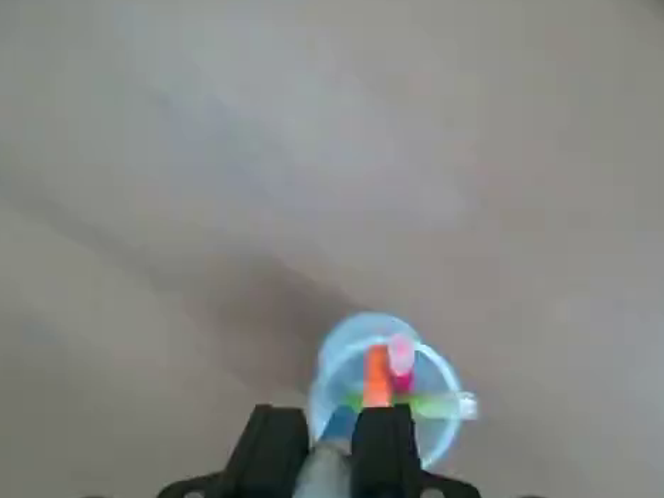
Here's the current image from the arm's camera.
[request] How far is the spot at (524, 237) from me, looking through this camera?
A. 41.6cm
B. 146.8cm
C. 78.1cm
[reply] A
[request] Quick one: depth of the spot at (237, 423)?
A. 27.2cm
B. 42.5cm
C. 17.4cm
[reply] B
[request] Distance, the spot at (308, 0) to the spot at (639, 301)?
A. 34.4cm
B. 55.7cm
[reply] A
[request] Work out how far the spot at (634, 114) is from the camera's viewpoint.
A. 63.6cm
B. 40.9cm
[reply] B
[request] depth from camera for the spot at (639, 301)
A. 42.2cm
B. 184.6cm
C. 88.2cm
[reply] A
